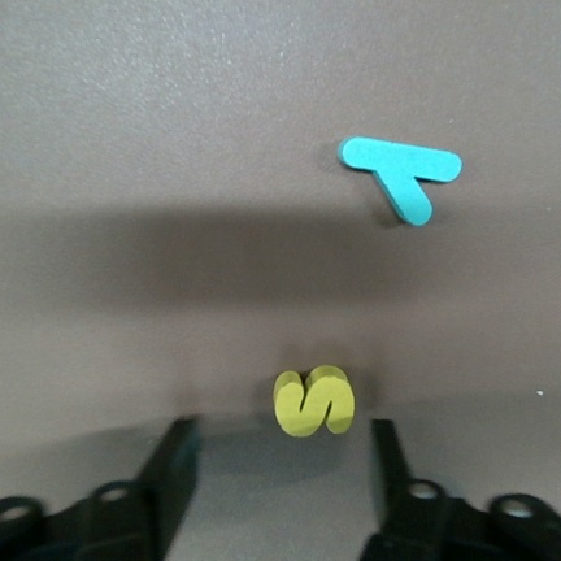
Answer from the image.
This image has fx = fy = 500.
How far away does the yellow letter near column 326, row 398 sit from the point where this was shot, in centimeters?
15.1 centimeters
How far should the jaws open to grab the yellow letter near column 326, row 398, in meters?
0.017 meters
